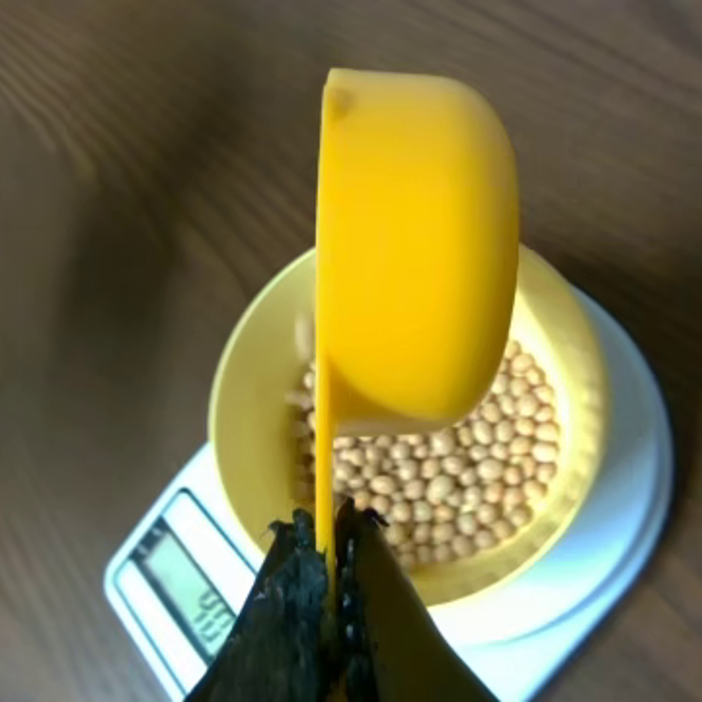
<question>Relative to my fingertips, how far to the side is the scale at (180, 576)?</question>
<answer>Left: 54 millimetres.</answer>
<question>What's the sideways correction so the jaws line up with the bowl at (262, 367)?</question>
<answer>Left: 17 millimetres.</answer>
<question>Aligning with the bright yellow plastic scoop. Lateral correction? Vertical correction?</question>
<answer>Right: 16 millimetres / up: 51 millimetres.</answer>
<question>How far must you still advance to be level with the bowl?</question>
<answer>Roughly 126 millimetres.</answer>
